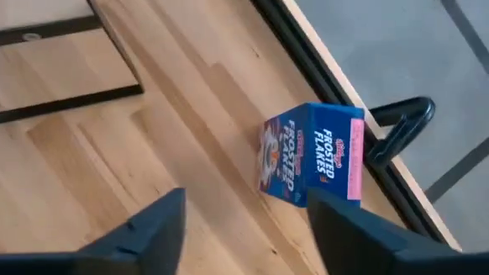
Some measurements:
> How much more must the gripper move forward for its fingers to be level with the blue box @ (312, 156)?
0.072 m
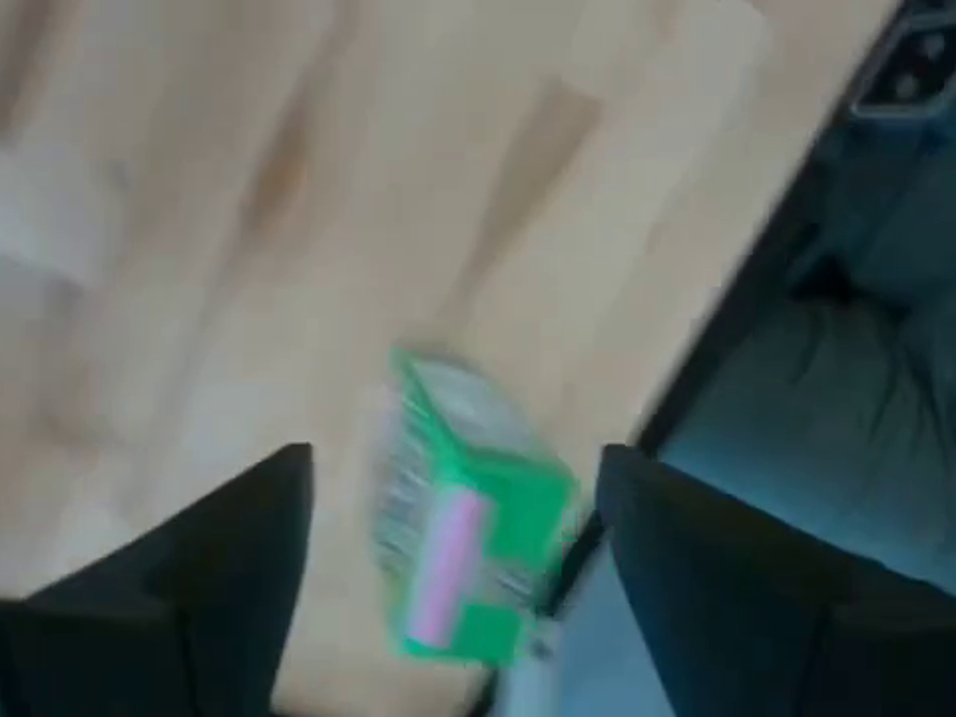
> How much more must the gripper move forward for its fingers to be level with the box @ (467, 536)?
0.069 m
